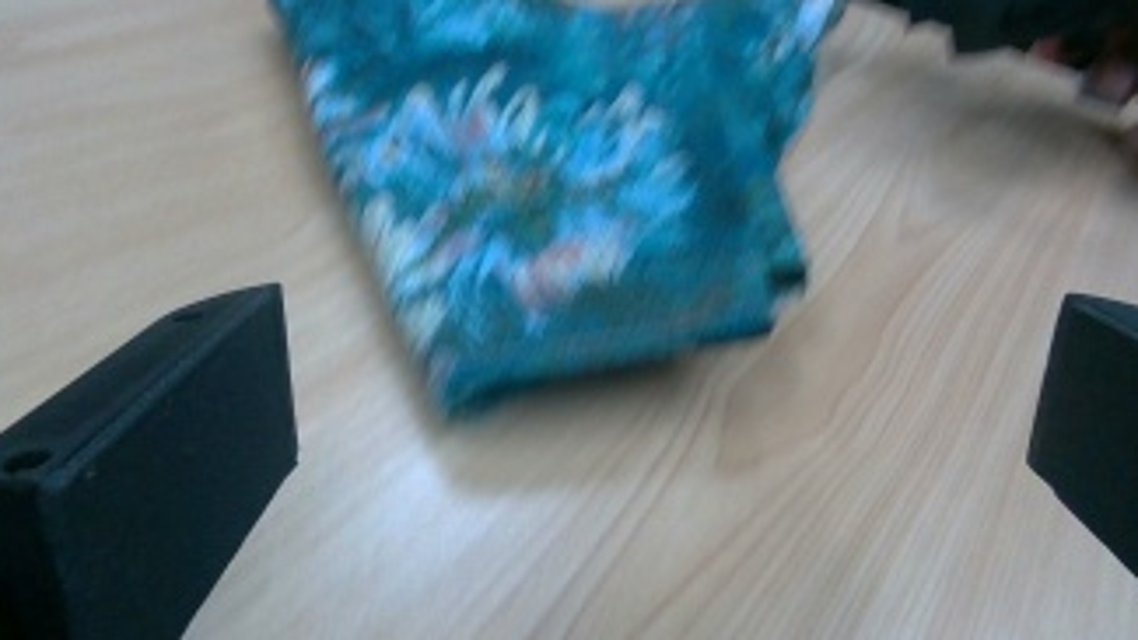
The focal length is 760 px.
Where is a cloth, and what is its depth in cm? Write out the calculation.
Pixel: (558, 134)
Endpoints: (329, 169), (785, 210)
Span in the image = sqrt((785 - 329)^2 + (210 - 169)^2) = 458 px
True span: about 12.3 cm
Depth = focal length * true span / span in the image = 760 * 12.3 / 458 = 20.4 cm
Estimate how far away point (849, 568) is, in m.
0.14
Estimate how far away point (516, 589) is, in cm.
13.3
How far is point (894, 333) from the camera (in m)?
0.20
